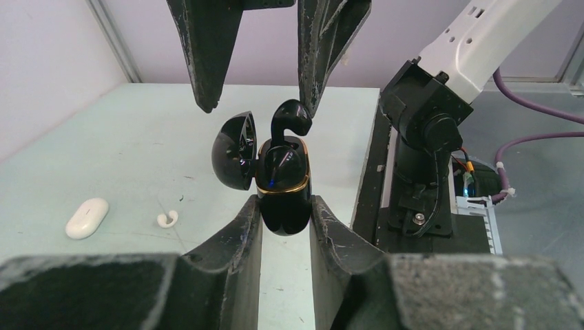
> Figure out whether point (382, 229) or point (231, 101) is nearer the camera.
point (382, 229)
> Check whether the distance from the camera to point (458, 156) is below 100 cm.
yep
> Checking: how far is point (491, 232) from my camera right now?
33 cm
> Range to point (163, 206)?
43 cm
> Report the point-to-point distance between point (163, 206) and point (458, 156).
43 cm
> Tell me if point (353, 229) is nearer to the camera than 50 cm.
yep
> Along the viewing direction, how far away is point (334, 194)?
41 cm
